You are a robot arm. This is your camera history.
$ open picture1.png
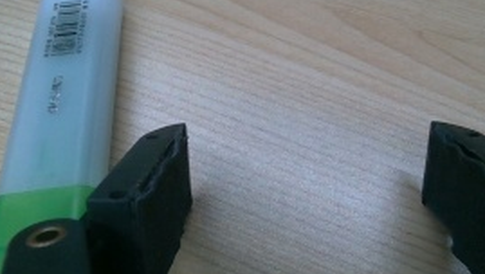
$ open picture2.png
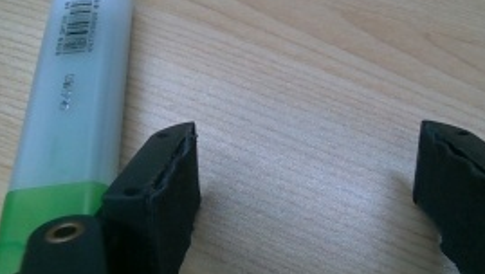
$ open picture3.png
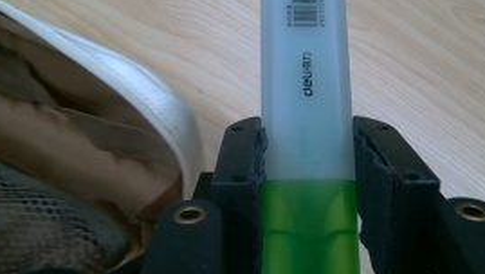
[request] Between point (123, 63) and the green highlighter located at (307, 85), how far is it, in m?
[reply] 0.099
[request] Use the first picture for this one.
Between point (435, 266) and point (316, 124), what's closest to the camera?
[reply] point (435, 266)
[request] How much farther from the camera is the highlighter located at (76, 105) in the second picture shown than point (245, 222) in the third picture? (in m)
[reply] 0.035
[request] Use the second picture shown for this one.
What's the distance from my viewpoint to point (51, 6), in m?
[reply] 0.130
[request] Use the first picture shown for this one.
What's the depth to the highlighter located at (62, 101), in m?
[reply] 0.107
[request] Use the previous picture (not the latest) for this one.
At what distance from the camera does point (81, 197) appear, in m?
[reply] 0.094
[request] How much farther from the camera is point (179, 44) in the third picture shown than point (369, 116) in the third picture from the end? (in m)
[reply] 0.172
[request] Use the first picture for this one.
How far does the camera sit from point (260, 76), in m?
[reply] 0.126
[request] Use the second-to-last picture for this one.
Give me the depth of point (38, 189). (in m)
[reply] 0.096
